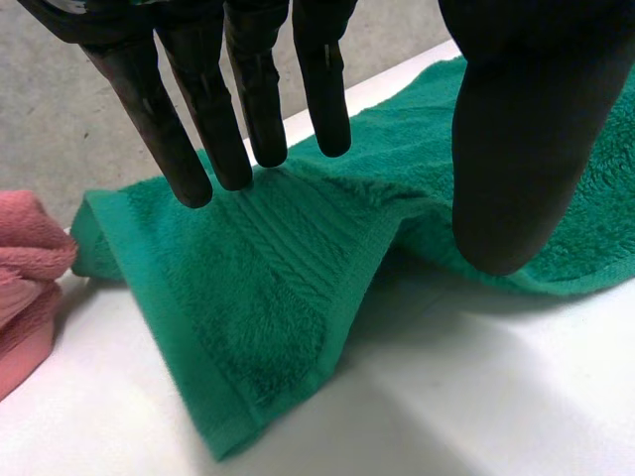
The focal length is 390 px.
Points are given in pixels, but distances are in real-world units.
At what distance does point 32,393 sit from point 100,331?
42 millimetres

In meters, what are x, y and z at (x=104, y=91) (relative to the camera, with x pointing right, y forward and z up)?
(-0.296, 0.534, 0.207)

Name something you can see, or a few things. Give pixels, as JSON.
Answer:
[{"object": "towel", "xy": [258, 327]}]

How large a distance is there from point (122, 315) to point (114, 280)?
0.168ft

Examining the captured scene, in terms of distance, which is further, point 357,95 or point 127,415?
point 357,95

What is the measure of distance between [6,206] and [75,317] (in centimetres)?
7.9

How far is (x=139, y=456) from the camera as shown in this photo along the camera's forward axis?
0.446 ft

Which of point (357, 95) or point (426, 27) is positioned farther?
point (426, 27)

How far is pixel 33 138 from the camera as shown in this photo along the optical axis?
510mm

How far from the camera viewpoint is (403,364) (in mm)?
132

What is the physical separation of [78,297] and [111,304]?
4.4 cm

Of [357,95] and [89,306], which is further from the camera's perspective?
[357,95]

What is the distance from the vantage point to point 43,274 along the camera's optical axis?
0.223 metres

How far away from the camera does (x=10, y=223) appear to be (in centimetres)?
21.4

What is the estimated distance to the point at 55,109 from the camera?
51.3cm

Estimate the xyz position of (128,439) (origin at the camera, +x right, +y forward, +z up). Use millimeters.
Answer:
(-71, 144, -74)

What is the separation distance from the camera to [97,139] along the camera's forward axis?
1.788ft

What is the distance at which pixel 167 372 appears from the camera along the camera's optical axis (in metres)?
0.169
